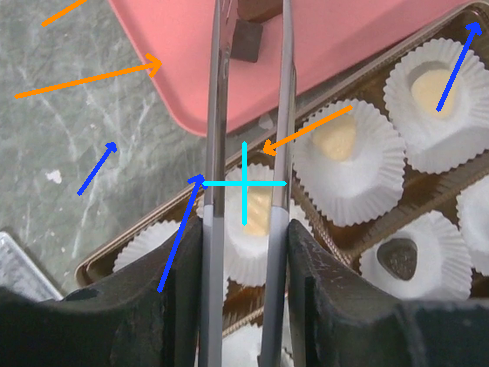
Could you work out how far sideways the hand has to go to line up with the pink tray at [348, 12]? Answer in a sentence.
My estimate is 0.067 meters to the right.

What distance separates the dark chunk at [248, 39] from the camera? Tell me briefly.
About 0.265 meters from the camera.

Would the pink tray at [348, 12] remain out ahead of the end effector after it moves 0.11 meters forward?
yes

